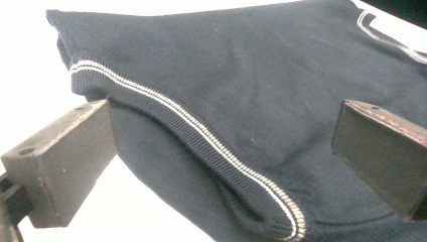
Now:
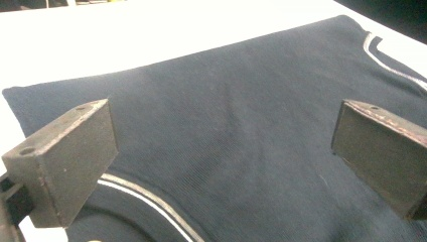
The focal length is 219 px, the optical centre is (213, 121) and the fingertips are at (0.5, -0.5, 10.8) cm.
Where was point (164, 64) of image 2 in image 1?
[176, 16]
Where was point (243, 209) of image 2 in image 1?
[237, 115]
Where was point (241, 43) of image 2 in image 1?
[243, 9]
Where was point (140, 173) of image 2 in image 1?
[155, 84]
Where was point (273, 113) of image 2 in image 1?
[268, 60]
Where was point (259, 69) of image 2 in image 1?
[259, 29]
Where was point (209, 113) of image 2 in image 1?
[213, 54]
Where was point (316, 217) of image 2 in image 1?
[299, 127]
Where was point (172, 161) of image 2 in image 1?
[181, 80]
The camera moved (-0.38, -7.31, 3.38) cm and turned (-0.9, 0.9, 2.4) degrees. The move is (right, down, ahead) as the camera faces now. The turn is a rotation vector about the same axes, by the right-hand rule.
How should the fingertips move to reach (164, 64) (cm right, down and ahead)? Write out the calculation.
Same point in image 1: (176, 16)
Lens distortion: small
Without the rotation = (176, 16) rotated by (0.9, -0.9, -2.4) degrees = (168, 13)
Shift in y = 13 − 64 = -51 px
Pixels from centre = 13 − 121 = -108 px
Depth = (focal length × move down − pixels from centre × move ahead) / shift = (219 × (-7.31) − (-108) × 3.38) / (-51) = (-1600.89 − (-365.04)) / (-51) = -1235.85 / (-51) = 24.2 cm
Right of the camera = (x − centre x) × depth / focal length = (164 − 213) × 24.2 / 219 = -5.4 cm
Down from the camera = (y − centre y) × depth / focal length = (64 − 121) × 24.2 / 219 = -6.3 cm
Offset = (right, down, depth) − fingertips = (-5.4, -6.3, 24.2) − (0.5, -0.5, 10.8) = (-5.9, -5.8, 13.4) cm
Between the fingers? no
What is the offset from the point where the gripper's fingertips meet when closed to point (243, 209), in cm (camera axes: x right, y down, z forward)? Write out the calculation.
Same point in image 1: (237, 115)
Lens distortion: small
Without the rotation = (237, 115) rotated by (0.9, -0.9, -2.4) degrees = (233, 111)
Shift in y = 111 − 209 = -98 px
Pixels from centre = 111 − 121 = -10 px
Depth = (focal length × move down − pixels from centre × move ahead) / shift = (219 × (-7.31) − (-10) × 3.38) / (-98) = (-1600.89 − (-33.8)) / (-98) = -1567.09 / (-98) = 16.0 cm
Right of the camera = (x − centre x) × depth / focal length = (243 − 213) × 16.0 / 219 = 2.2 cm
Down from the camera = (y − centre y) × depth / focal length = (209 − 121) × 16.0 / 219 = 6.4 cm
Offset = (right, down, depth) − fingertips = (2.2, 6.4, 16.0) − (0.5, -0.5, 10.8) = (1.7, 6.9, 5.2) cm
Between the fingers? no
